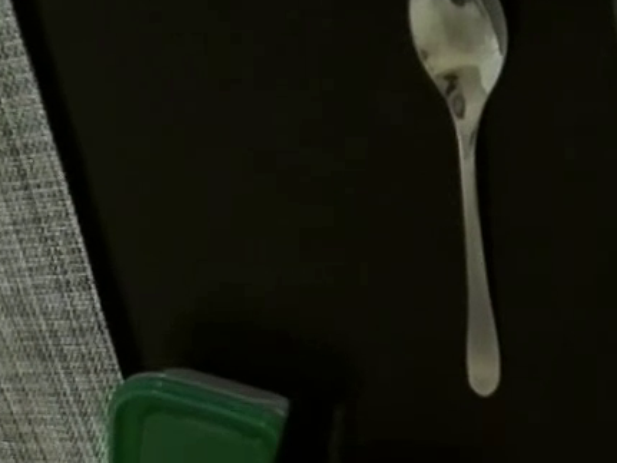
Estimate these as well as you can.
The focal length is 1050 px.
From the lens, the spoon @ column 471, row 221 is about 39cm away.
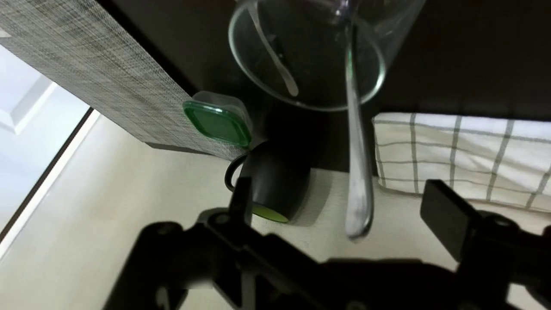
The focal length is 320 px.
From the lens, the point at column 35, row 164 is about 103cm away.
